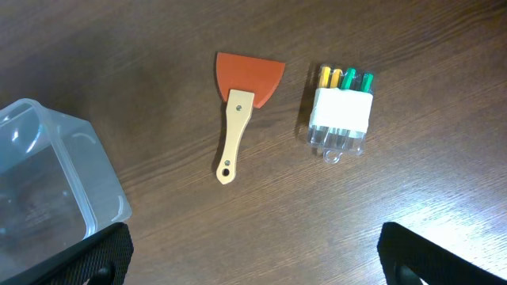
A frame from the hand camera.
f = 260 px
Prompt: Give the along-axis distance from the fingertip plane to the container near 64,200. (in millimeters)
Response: 243 millimeters.

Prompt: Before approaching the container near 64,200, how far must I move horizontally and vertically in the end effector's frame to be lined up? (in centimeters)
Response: 28.7 centimeters left; 17.2 centimeters down.

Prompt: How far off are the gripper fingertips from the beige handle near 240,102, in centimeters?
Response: 27.3 centimeters.

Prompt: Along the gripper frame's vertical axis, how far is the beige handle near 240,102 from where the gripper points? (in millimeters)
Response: 26 millimeters down.

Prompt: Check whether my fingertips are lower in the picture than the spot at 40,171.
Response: Yes.

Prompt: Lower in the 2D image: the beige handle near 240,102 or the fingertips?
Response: The fingertips.

